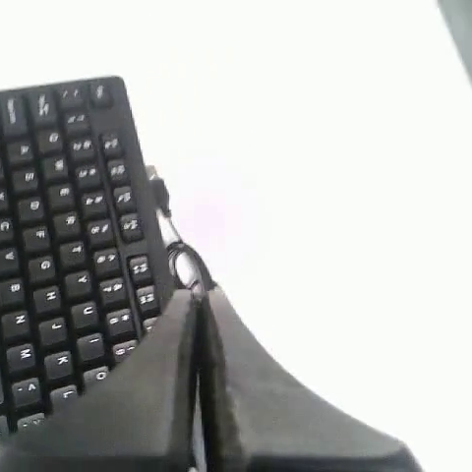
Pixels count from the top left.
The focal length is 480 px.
which way to nudge the arm for the keyboard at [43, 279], left or right
Left
Ignoring left-right and up-down, how far ahead of the fingers along the gripper's axis is the keyboard? Round it.
6 inches
